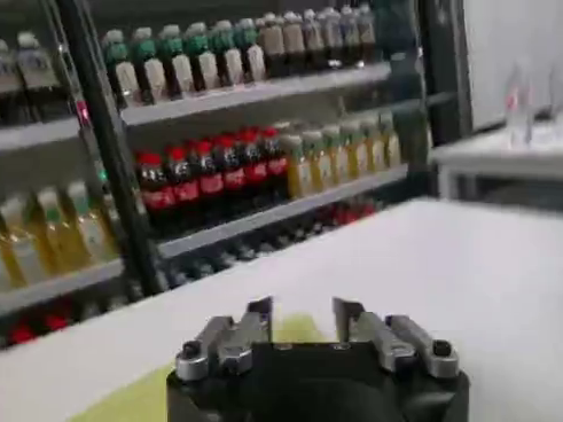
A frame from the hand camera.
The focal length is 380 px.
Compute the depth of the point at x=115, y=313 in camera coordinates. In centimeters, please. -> ~49.0 cm
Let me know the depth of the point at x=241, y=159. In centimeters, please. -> ~111.8 cm
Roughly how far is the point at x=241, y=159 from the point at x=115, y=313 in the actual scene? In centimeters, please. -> ~69.6 cm
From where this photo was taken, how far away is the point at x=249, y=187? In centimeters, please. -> ~114.0 cm
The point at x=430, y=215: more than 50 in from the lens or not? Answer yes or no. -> no
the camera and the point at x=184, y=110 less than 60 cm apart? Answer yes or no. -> no
